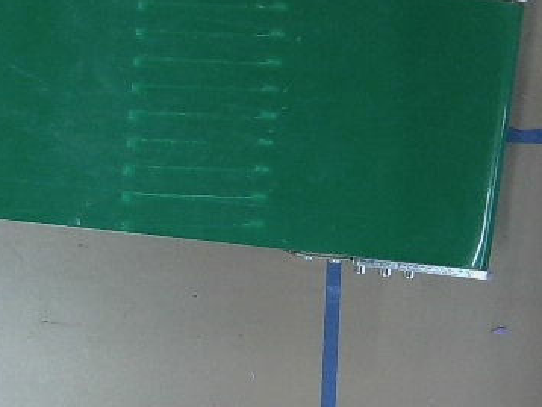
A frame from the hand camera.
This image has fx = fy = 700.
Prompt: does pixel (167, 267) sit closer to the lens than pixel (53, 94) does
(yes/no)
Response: no

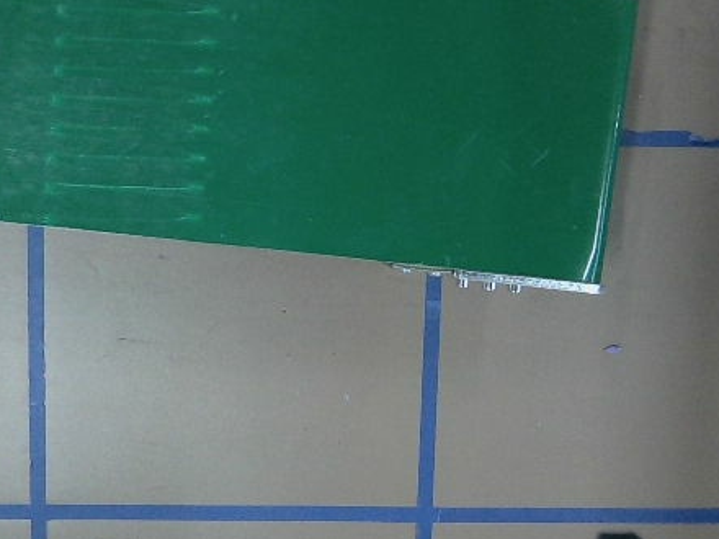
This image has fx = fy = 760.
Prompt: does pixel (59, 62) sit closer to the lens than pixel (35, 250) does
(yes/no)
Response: yes

